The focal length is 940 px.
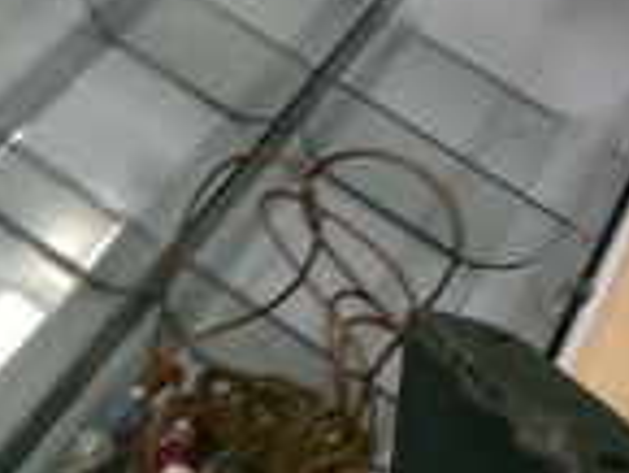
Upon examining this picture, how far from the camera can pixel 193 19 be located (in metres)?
0.213

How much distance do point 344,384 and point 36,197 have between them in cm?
6.8

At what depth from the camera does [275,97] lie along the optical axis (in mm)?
218

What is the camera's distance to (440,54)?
0.860 ft

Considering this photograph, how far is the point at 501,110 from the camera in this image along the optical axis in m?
0.257

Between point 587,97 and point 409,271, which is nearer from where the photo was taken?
point 409,271

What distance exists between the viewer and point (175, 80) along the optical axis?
22.8 centimetres

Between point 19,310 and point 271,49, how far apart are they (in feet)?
0.256

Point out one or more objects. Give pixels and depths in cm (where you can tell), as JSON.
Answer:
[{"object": "compartment box", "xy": [210, 97], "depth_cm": 22.7}, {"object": "beaded necklace", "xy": [227, 462]}]

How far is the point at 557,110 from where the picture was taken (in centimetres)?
26.0

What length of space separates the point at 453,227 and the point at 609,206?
0.041 metres

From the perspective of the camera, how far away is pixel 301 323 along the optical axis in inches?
8.02

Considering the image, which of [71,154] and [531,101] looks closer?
[71,154]

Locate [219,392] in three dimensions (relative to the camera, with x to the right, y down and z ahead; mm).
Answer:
(-16, 26, 155)

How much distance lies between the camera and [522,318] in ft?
0.715

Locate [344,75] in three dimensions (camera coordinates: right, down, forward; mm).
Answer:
(6, -38, 238)

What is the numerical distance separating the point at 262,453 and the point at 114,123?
0.309 ft
